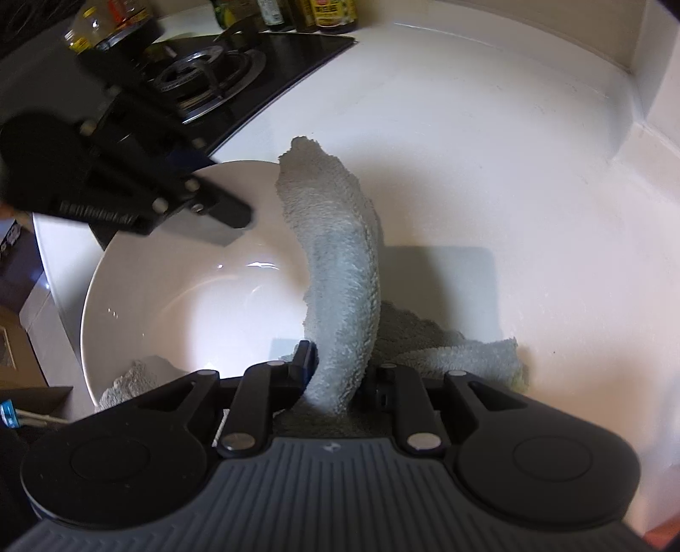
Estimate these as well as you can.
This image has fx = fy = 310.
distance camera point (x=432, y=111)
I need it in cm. From where the picture was taken, point (x=432, y=111) is about 26.5cm away.
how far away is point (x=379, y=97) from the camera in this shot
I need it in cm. Seen from the camera, point (x=379, y=97) lies at a depth of 28.6cm.
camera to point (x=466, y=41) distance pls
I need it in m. Relative to the camera, point (x=466, y=41) sits at a depth of 0.322m.
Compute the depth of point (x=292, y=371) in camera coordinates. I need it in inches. The distance between the lens and point (x=292, y=371) is 3.9in.
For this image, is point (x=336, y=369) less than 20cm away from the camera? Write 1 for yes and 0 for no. 1
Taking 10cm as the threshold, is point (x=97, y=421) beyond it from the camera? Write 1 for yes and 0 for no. 0
